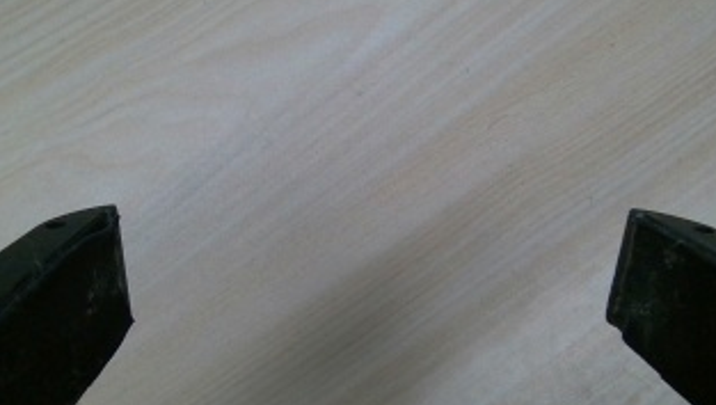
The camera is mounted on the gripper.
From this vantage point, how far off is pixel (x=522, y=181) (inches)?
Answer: 6.5 in
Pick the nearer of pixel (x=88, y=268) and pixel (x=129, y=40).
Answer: pixel (x=88, y=268)
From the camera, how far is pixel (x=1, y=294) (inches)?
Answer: 2.4 in
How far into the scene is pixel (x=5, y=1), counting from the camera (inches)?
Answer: 6.9 in
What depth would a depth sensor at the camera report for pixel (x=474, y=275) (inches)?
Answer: 6.2 in
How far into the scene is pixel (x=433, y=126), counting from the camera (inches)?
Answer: 6.7 in
